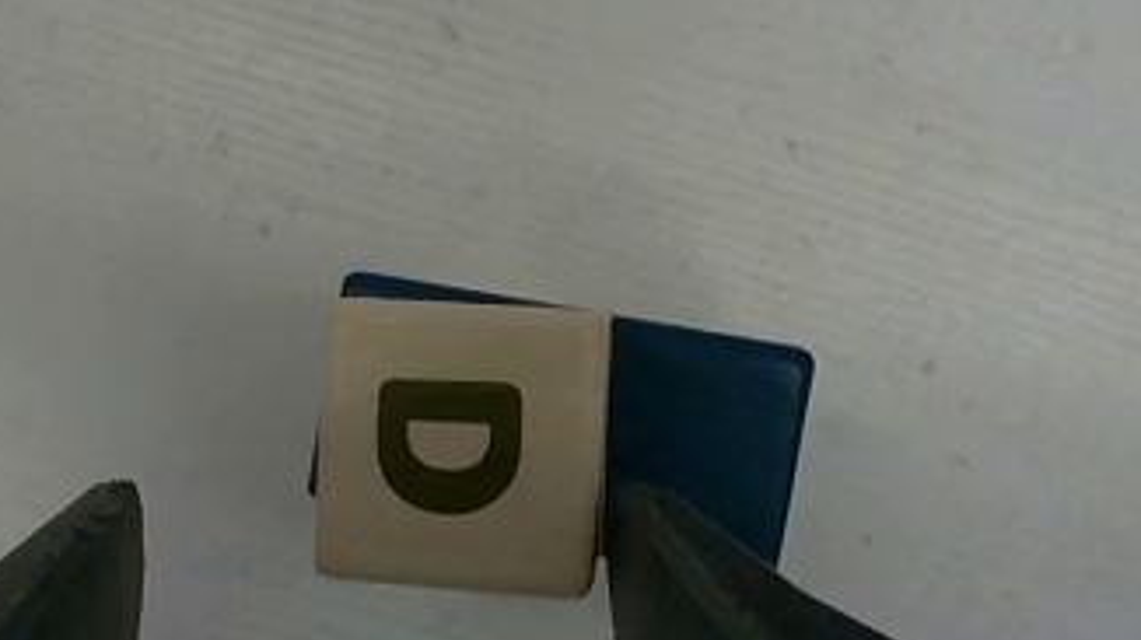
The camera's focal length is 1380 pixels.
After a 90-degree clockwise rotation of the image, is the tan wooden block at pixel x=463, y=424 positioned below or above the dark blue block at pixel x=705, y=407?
Above.

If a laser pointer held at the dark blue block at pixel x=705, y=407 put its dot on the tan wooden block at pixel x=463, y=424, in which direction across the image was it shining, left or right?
Left.

